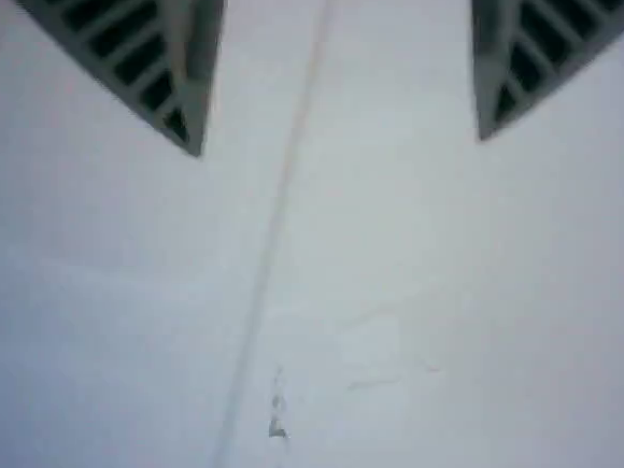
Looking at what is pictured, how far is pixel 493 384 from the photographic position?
21.6 centimetres

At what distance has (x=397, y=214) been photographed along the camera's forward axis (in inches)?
8.39

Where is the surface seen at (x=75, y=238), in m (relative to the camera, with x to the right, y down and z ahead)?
(-0.102, 0.002, 0.209)

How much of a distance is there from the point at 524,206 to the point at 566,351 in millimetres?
65

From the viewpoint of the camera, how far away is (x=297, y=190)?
0.694 ft

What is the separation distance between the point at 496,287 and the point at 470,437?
0.215ft

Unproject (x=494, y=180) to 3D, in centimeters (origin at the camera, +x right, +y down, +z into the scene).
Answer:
(7.8, -2.3, 21.3)

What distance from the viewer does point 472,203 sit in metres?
0.21

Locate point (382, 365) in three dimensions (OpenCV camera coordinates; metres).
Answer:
(0.030, 0.057, 0.215)

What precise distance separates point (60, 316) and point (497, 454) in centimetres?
19.8

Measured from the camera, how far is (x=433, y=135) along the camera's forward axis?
213mm

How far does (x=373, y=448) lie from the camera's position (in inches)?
8.49

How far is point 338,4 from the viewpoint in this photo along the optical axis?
0.21 m

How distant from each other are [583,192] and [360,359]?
0.12 m

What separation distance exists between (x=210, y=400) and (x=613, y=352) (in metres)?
0.17

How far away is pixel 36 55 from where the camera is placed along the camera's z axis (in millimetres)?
206

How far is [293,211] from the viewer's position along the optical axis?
212mm

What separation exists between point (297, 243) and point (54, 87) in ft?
0.41
